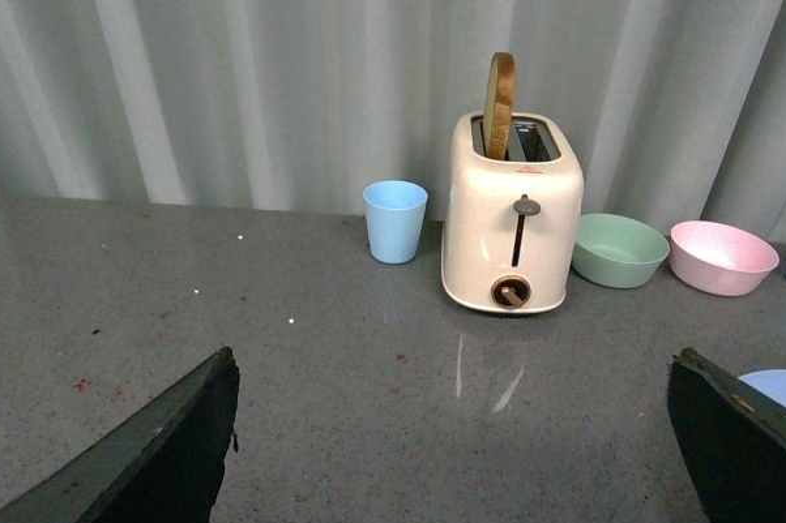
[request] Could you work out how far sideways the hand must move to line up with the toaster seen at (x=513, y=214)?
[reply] 93 millimetres right
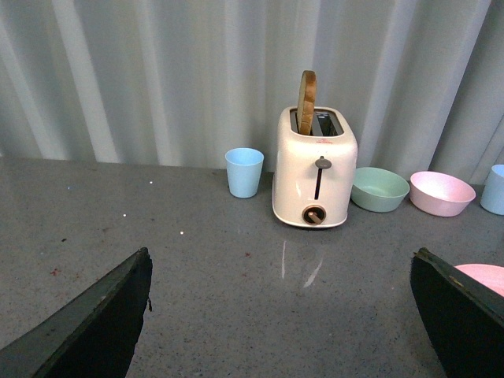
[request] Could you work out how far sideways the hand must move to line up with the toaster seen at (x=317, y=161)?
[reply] 90 millimetres right
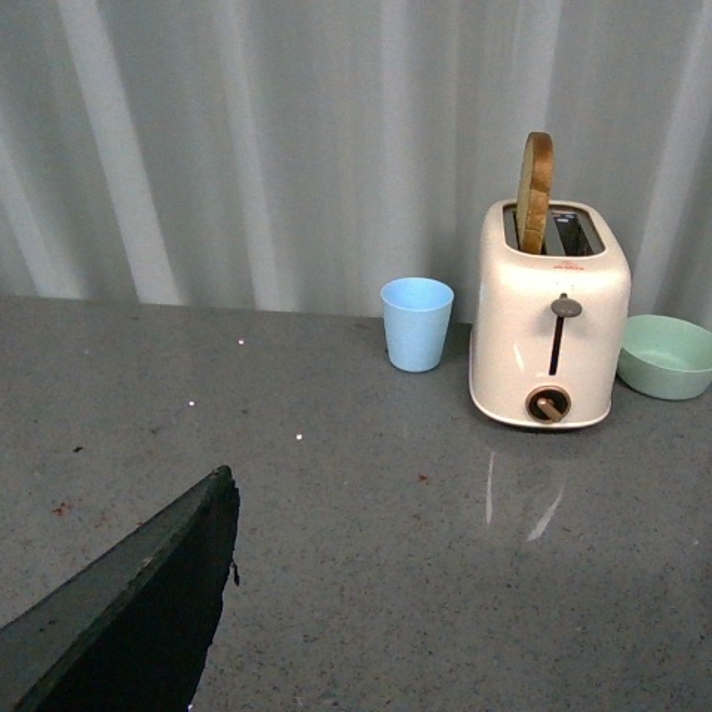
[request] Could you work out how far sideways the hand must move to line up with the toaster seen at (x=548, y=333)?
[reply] 93 millimetres right
